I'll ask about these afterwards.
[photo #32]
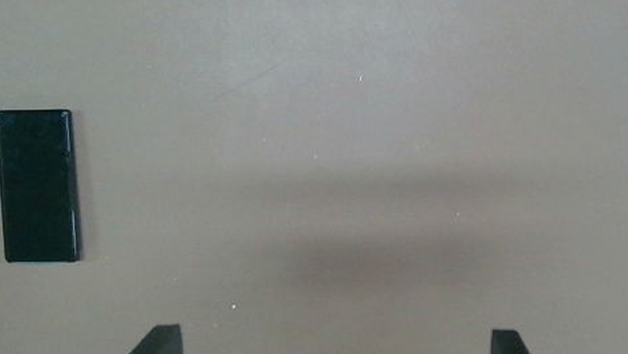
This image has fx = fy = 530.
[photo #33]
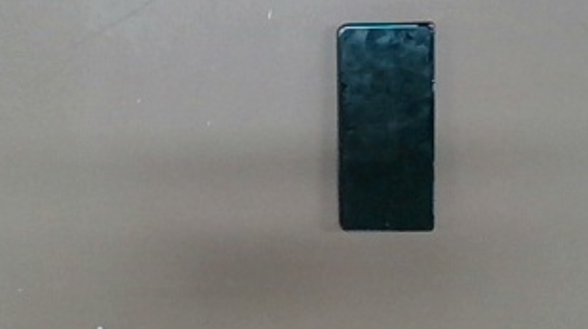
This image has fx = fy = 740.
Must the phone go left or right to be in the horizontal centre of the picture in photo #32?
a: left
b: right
b

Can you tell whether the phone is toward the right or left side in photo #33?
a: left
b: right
b

